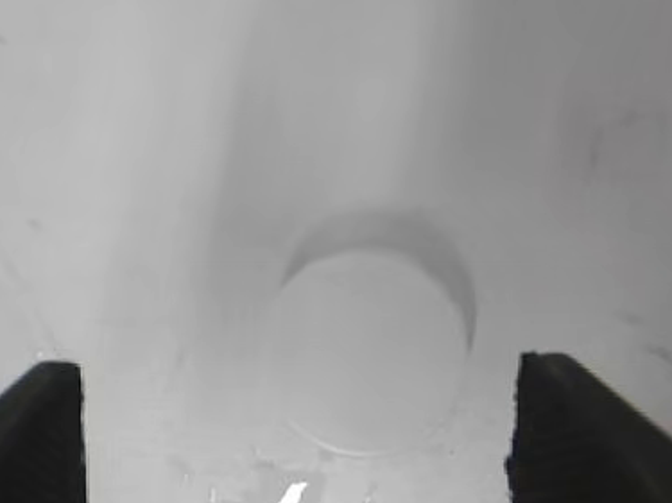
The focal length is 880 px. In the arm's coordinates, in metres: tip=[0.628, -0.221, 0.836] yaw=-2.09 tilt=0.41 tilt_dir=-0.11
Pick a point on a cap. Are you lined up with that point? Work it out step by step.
Cap: at (371, 351)
Where the gripper would land: (341, 357)
Gap right in the picture ≈ 0.005 m
Gap up in the picture ≈ 0.001 m
Picture right, in the arm's axes = (cos(yaw), sin(yaw)) = (cos(-2.09), sin(-2.09)) = (-0.496, -0.868)
Picture up, in the arm's axes = (-sin(yaw), cos(yaw)) = (0.868, -0.496)
Move = gap right × picture right + gap up × picture up = 0.005 × (-0.496, -0.868) + 0.001 × (0.868, -0.496) = (-0.002, -0.005) m
Goal = tip + move = (0.628, -0.221) + (-0.002, -0.005) = (0.626, -0.226) m
Length of the move = √((-0.002)² + (-0.005)²) = 0.005 m
Lined up (within 0.02 m)? 0.005 < 0.02, so yes
